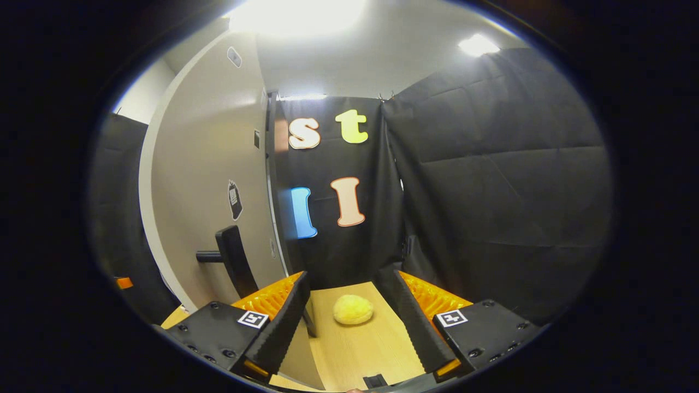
Which lies at the greater depth: the spot at pixel (402, 264) or the spot at pixel (485, 150)?
The spot at pixel (402, 264).
the camera and the spot at pixel (479, 102) less than 20 cm apart? (yes/no)
No.
the depth at the spot at pixel (300, 149)?
Around 91.2 cm.
which one is more distant the spot at pixel (340, 325) or the spot at pixel (325, 313)
The spot at pixel (325, 313).
What is the true 3D distance from the spot at pixel (340, 325) to the spot at pixel (300, 149)?
Around 102.9 cm.
Camera distance of the spot at pixel (485, 143)?
Around 51.5 cm.
Please estimate how far the spot at pixel (479, 102) lies from the spot at pixel (325, 313).
Around 128.6 cm.
